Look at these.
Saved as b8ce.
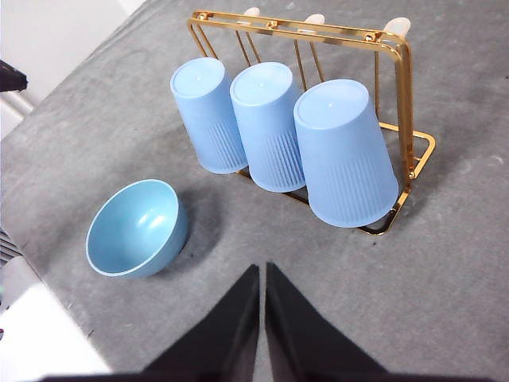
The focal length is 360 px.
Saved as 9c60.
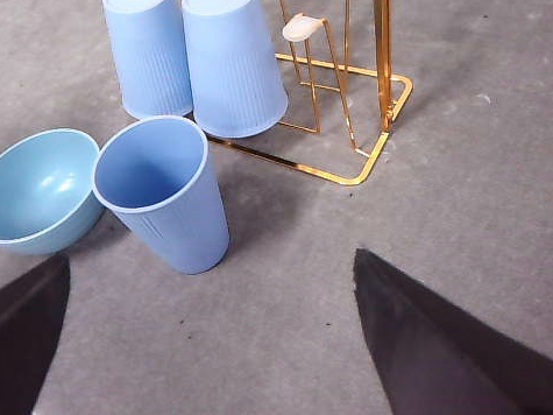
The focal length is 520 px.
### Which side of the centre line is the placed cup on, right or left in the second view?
Left

